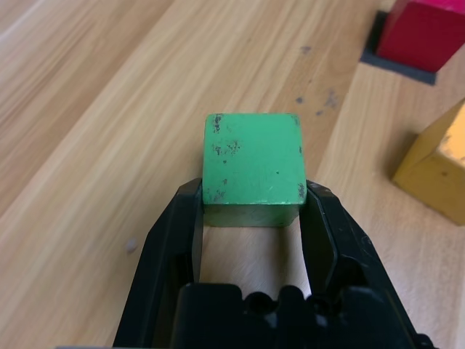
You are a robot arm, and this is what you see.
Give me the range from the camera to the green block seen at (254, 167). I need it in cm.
The camera is 10.5cm from the green block seen at (254, 167).
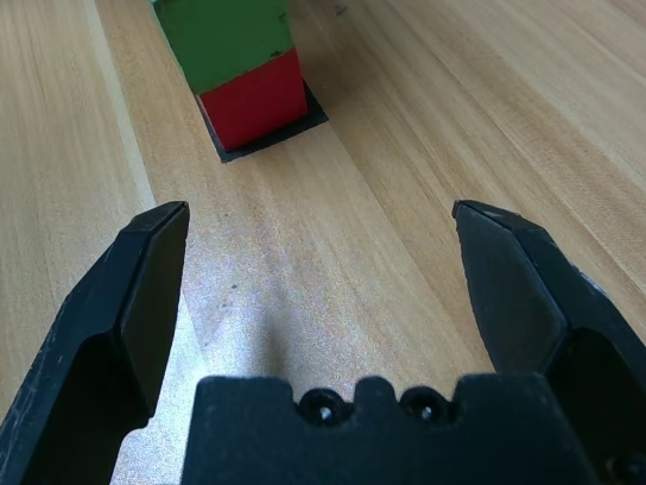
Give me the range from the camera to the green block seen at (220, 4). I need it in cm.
The camera is 14.2cm from the green block seen at (220, 4).
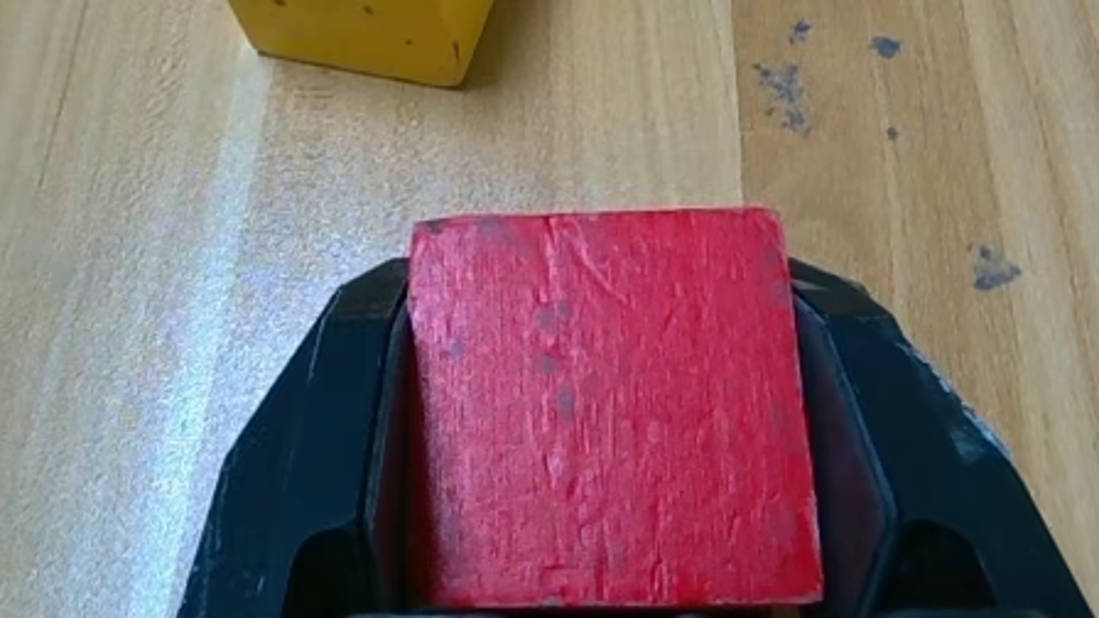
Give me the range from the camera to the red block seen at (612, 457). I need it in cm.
The camera is 9.6cm from the red block seen at (612, 457).
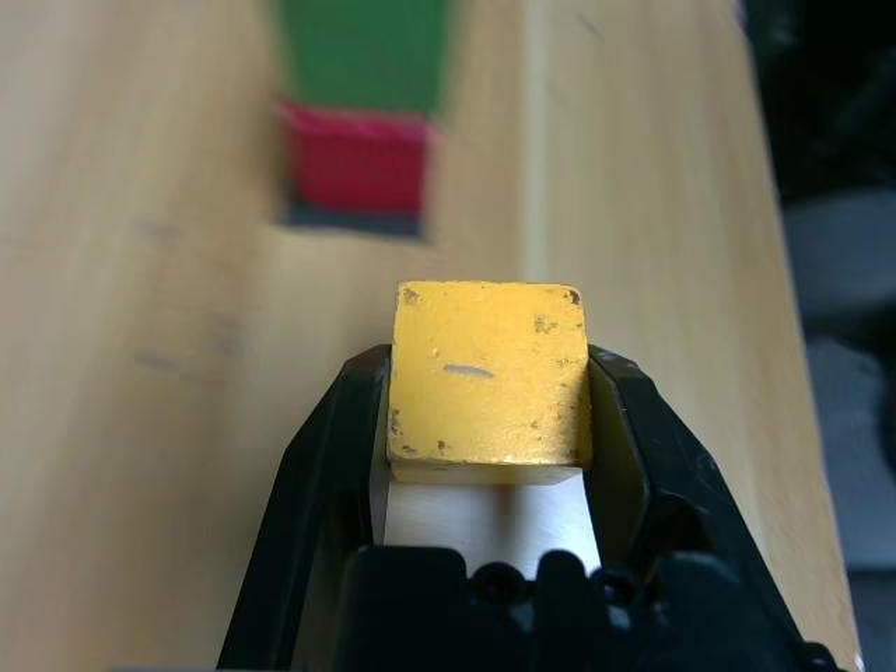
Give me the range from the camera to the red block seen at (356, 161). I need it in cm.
The camera is 15.9cm from the red block seen at (356, 161).
